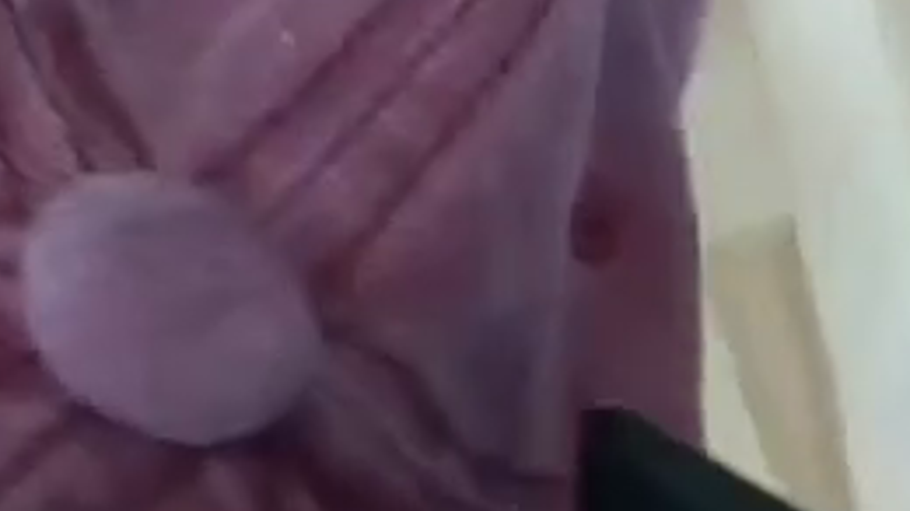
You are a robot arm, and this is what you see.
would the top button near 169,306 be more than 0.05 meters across No
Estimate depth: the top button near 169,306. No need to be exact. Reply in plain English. The distance from the camera to the top button near 169,306 is 3 inches.
